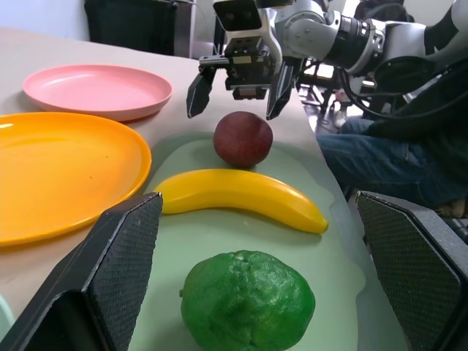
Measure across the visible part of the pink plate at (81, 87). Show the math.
True span ≈ 19.8 cm
Endpoints: (25, 80), (167, 100)
Span in the image = √((167 - 25)² + (100 - 80)²) = 143 px
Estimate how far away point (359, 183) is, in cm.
86.8
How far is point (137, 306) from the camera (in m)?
0.08
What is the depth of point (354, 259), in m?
0.23
